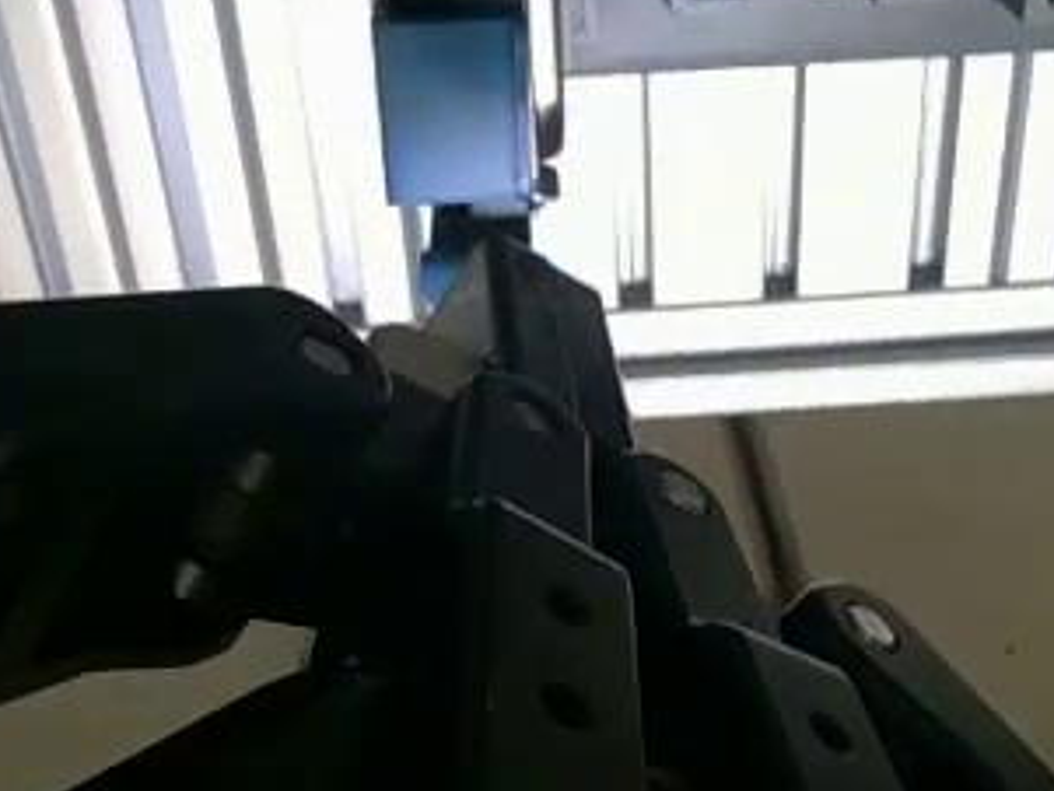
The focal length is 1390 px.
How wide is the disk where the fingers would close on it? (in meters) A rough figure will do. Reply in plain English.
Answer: I'd say 0.02 meters.
